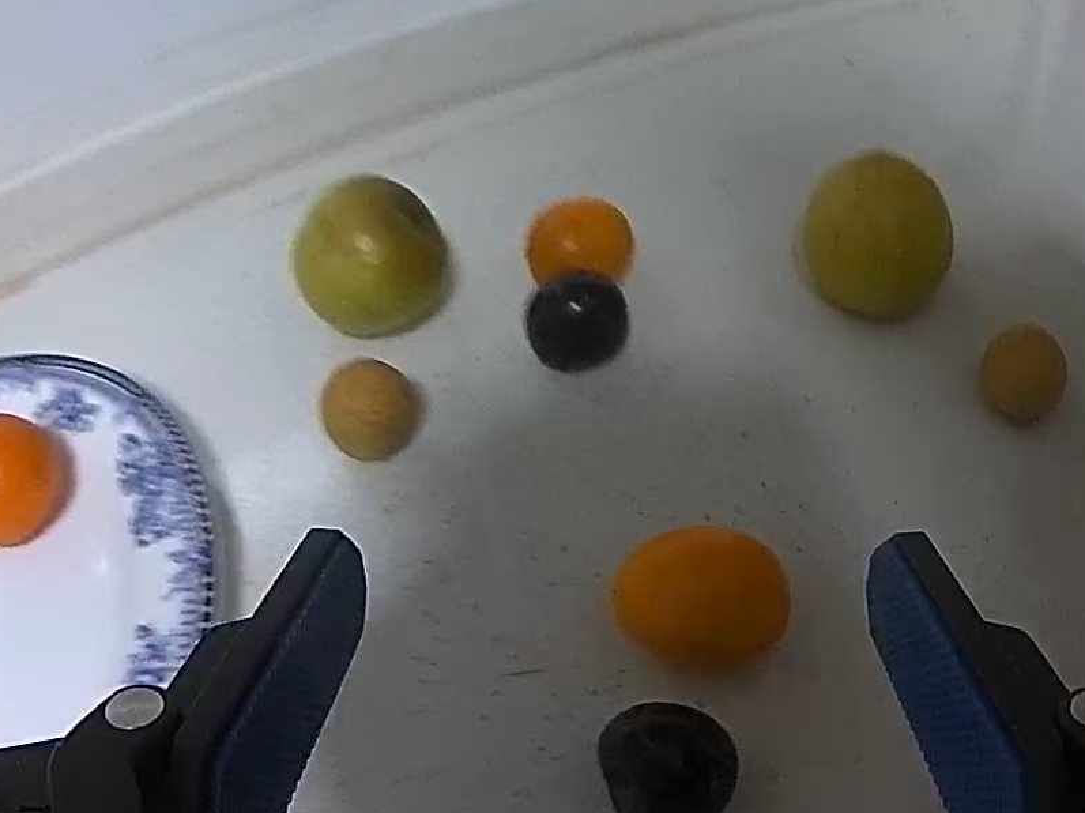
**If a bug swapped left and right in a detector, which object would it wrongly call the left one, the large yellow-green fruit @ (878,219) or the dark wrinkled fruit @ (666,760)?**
The large yellow-green fruit.

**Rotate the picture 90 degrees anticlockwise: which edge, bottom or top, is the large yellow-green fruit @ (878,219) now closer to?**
Top.

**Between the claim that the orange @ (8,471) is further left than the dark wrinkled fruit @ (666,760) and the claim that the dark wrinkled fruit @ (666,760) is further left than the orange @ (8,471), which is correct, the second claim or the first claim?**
The first claim.

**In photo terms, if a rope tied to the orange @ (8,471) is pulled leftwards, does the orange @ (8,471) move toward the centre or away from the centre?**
Away from the centre.

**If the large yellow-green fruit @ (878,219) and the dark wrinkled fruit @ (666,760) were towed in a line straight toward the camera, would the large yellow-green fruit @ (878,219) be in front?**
No.

